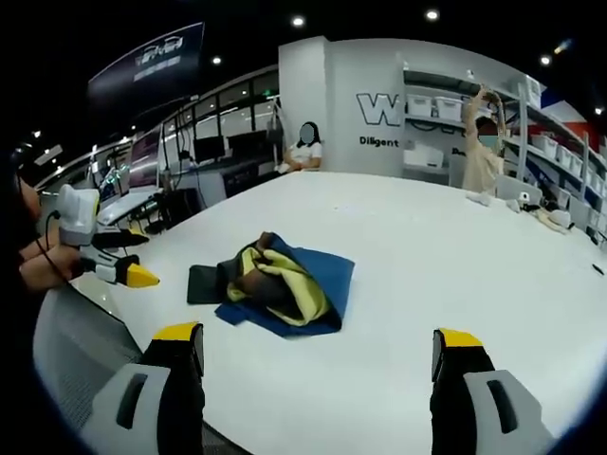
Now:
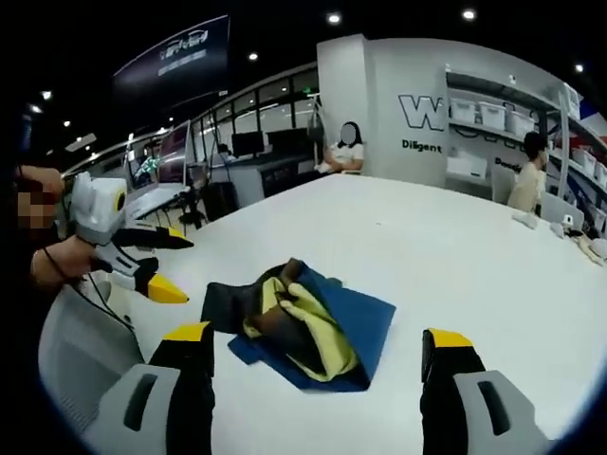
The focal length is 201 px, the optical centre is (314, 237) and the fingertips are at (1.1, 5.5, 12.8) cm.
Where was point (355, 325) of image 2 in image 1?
[323, 275]
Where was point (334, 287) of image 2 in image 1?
[302, 251]
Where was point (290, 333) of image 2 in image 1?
[269, 288]
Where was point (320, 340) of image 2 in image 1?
[295, 288]
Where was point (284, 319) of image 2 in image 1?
[262, 278]
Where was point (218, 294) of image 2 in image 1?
[201, 274]
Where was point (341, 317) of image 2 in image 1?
[310, 267]
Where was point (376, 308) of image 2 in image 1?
[338, 263]
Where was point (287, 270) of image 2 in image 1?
[261, 241]
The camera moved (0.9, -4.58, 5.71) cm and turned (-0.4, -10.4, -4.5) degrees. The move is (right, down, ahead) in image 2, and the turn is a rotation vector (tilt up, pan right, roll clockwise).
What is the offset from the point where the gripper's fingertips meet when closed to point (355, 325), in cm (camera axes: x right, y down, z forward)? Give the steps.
Same point in image 1: (323, 275)
Lens distortion: too large to triangulate
Estimated depth ≈ 19.5 cm
Right of the camera ≈ 4.3 cm
Down from the camera ≈ 9.3 cm
Offset = (right, down, depth) - fingertips = (4.3, 9.3, 19.5) - (1.1, 5.5, 12.8) = (3.2, 3.8, 6.7) cm
Between the fingers? no
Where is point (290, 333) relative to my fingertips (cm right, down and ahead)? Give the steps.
Same point in image 1: (269, 288)
Lens distortion: too large to triangulate
Estimated depth ≈ 20.7 cm
Right of the camera ≈ -2.7 cm
Down from the camera ≈ 10.8 cm
Offset = (right, down, depth) - fingertips = (-2.7, 10.8, 20.7) - (1.1, 5.5, 12.8) = (-3.8, 5.3, 7.9) cm
Between the fingers? no
